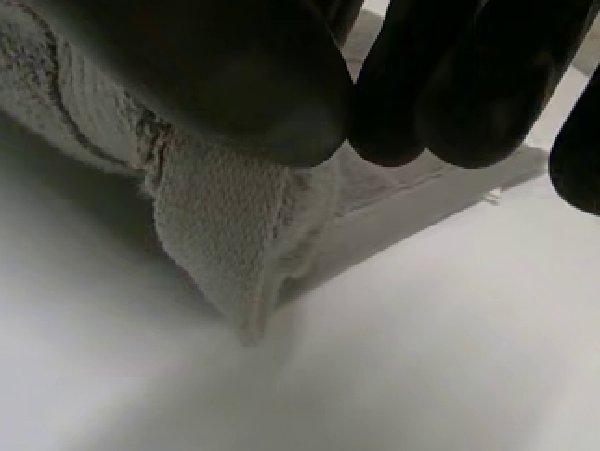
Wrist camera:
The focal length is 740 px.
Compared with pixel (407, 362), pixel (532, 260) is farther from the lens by 9.0 centimetres.
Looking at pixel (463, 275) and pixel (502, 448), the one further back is pixel (463, 275).
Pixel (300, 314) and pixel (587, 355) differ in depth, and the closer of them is pixel (300, 314).
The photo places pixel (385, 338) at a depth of 24.5 centimetres.
